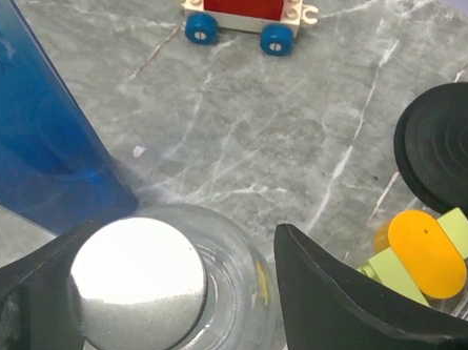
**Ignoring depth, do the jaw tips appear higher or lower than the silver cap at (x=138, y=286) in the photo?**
higher

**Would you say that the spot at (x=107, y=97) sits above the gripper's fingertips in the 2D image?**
yes

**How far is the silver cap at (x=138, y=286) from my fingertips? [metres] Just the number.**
0.046

